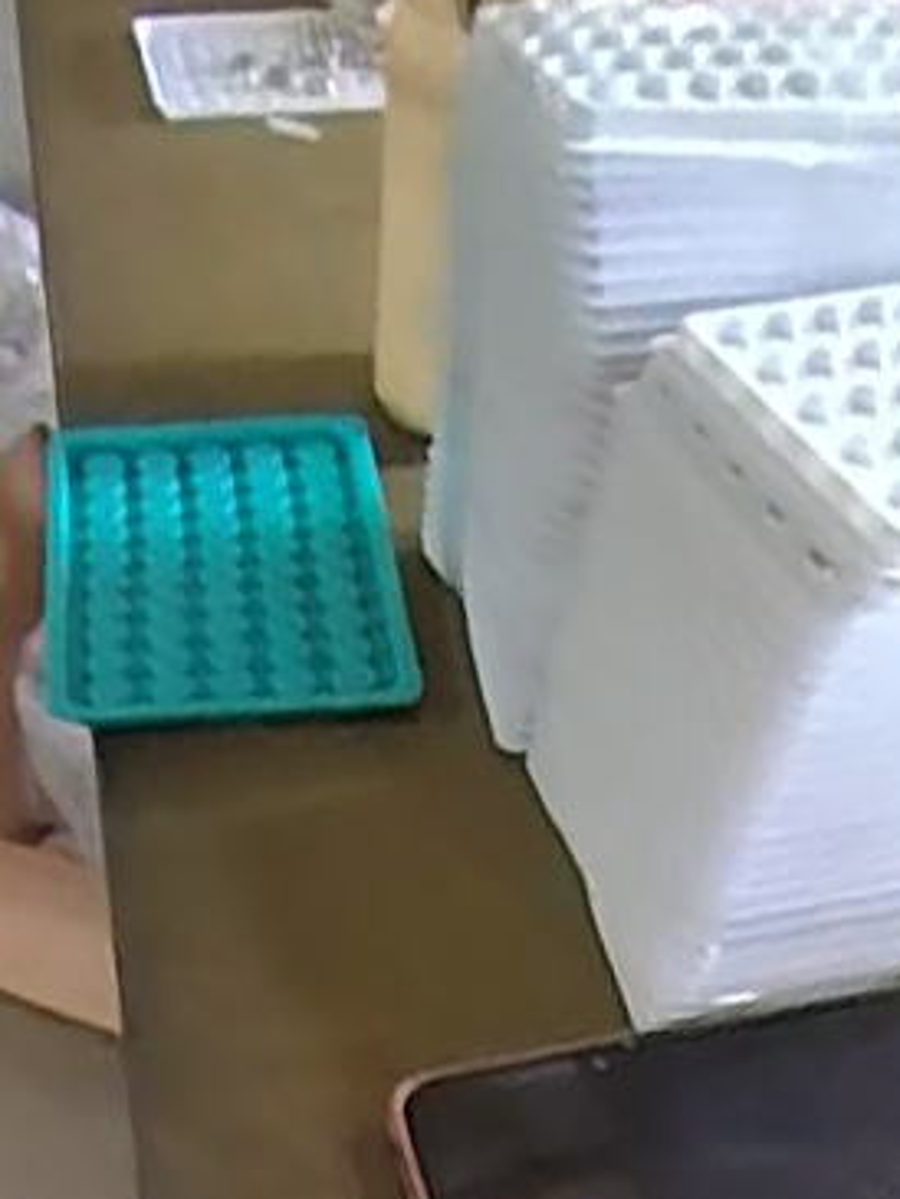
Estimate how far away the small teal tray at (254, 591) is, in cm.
53.3
